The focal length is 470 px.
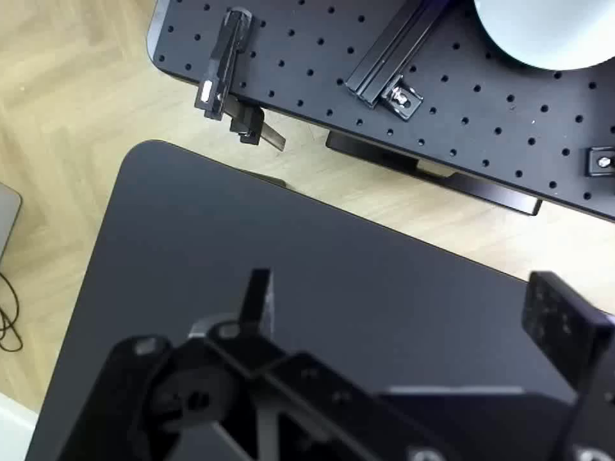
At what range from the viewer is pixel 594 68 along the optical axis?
403 mm

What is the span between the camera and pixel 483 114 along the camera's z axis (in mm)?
425

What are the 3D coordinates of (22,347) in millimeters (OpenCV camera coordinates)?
(-1009, 418, 1681)

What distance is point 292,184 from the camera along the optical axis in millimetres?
1446

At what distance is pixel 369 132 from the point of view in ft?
1.47

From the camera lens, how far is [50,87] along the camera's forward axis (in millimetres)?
1605

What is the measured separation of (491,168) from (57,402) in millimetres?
695

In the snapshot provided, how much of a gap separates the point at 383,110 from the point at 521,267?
1.05 m

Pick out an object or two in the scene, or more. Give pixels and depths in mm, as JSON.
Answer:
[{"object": "table", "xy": [189, 212], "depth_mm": 658}, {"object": "perforated black board", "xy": [510, 121], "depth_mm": 420}]

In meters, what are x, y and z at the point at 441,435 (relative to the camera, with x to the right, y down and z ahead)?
(0.024, 0.036, 0.083)

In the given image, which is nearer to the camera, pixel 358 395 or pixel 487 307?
pixel 358 395

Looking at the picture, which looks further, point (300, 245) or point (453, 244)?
point (453, 244)

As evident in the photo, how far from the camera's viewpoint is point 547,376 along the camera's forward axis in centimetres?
57.2

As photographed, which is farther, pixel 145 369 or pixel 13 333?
pixel 13 333

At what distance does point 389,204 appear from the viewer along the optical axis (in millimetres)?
1388

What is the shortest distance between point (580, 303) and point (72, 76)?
177.2 cm

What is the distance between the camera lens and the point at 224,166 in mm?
645

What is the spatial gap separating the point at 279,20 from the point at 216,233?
11.78 inches
